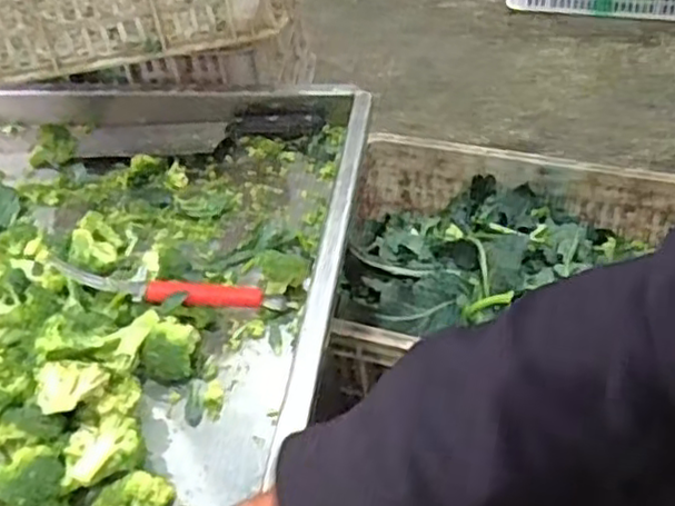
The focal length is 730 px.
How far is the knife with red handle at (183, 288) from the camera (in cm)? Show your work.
Opposite edges: (62, 273), (288, 305)
True size ≈ 19.2 cm
Size in the image = sqrt((288 - 62)^2 + (305 - 273)^2) = 228 px
Depth = focal length * true size / size in the image = 730 * 19.2 / 228 = 61.5 cm
